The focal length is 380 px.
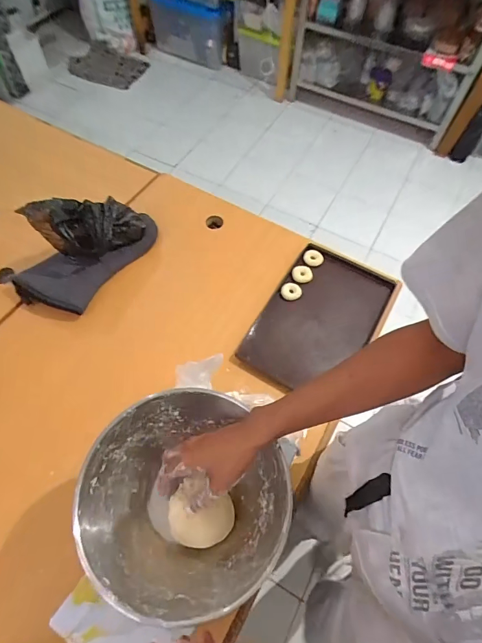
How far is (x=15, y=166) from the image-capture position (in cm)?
102.8

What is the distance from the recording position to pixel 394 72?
6.987 ft

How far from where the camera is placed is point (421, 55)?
6.654 feet

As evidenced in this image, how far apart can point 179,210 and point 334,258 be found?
1.354 ft

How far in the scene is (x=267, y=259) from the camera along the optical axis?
3.357 feet

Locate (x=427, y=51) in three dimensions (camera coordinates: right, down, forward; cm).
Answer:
(98.2, -142.3, 201.6)

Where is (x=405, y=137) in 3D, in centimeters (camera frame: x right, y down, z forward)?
(95.2, -106.4, 220.7)

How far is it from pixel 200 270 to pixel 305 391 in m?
0.605

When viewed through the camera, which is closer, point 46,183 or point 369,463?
point 369,463

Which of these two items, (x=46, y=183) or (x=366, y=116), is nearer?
(x=46, y=183)

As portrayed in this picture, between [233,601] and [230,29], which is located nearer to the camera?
[233,601]

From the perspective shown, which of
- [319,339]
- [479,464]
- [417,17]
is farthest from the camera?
[417,17]

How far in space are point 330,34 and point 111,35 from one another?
4.261ft

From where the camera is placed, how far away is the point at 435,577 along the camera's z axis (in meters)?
0.328

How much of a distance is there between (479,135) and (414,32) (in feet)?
2.162

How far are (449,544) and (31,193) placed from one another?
120.0 cm

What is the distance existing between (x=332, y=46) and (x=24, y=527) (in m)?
2.707

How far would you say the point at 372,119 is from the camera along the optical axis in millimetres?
2184

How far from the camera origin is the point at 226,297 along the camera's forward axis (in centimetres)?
99.3

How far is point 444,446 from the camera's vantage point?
0.371 meters

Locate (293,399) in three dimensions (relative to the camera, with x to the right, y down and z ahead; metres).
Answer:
(0.061, 0.091, 0.444)

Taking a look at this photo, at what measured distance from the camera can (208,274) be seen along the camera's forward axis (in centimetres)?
98.6

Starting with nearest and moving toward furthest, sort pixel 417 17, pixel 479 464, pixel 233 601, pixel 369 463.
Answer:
pixel 479 464 < pixel 233 601 < pixel 369 463 < pixel 417 17
